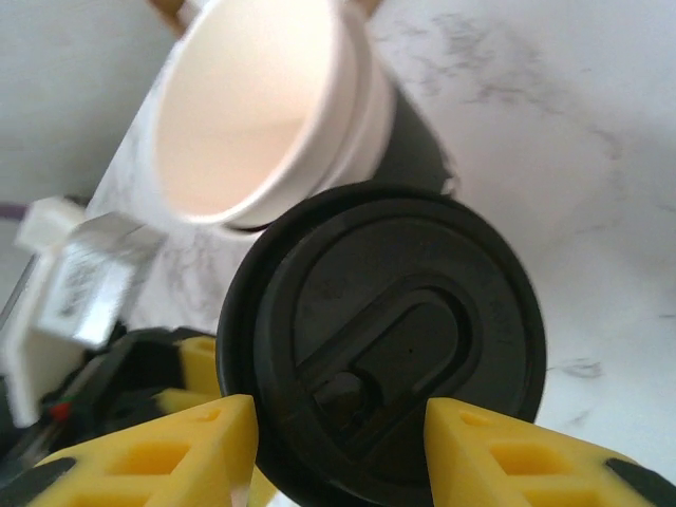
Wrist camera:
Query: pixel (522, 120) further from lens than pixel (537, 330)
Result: Yes
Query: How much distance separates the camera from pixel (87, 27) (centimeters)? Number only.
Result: 42.8
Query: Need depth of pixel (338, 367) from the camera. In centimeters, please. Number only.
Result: 9.7
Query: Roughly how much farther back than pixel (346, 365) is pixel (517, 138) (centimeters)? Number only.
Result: 10.3
